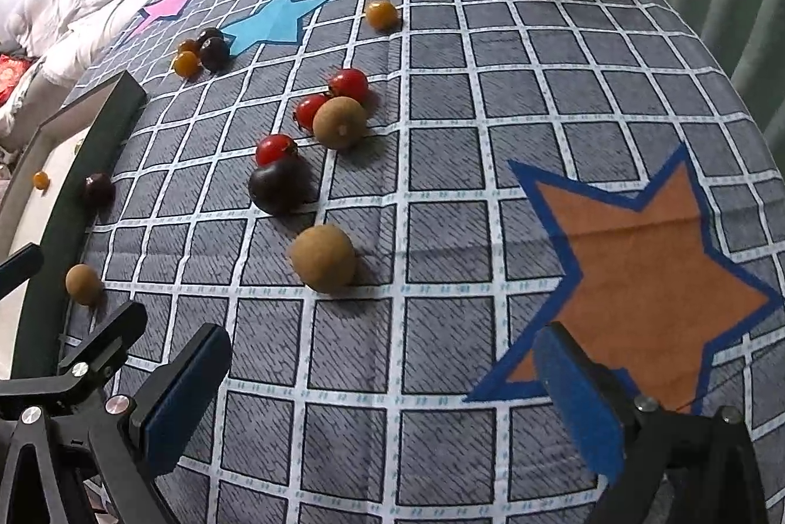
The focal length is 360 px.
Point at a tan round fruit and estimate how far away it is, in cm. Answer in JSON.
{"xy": [322, 256], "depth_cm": 13.2}
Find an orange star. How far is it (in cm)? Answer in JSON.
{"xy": [648, 298], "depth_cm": 11.3}
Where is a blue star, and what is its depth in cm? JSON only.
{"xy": [277, 22], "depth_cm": 27.0}
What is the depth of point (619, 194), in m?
0.137
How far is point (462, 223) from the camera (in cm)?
14.8
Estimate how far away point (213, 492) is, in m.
0.112
